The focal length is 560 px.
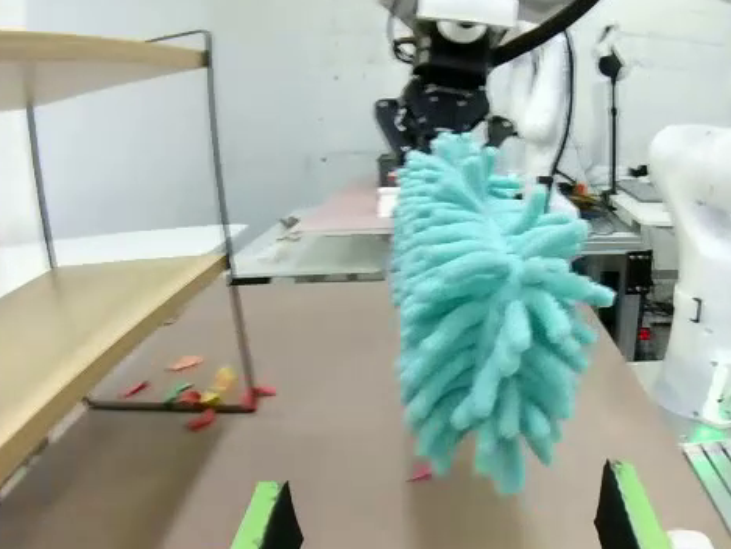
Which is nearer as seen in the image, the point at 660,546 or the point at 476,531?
the point at 660,546

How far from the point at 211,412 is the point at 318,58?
2.972m

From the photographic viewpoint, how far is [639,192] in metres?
2.061

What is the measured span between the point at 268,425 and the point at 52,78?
13.88 inches

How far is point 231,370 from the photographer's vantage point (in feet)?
2.047

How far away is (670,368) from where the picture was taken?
2.271 feet

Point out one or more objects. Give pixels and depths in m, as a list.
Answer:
- duster (487, 306): 0.158 m
- shelf (27, 384): 0.260 m

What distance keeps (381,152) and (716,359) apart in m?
2.778

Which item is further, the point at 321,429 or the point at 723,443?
the point at 723,443

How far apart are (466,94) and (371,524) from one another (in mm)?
348

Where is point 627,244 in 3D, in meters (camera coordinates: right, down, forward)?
(0.836, -0.112, 1.673)

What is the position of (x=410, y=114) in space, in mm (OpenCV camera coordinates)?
(36, -135, 459)

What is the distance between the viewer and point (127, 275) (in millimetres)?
442

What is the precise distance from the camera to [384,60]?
3111 millimetres

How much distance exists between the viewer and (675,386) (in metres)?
0.683

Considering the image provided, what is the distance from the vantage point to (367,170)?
3.296 meters

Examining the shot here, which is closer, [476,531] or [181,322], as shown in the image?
[476,531]

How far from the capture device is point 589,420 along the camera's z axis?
469 mm
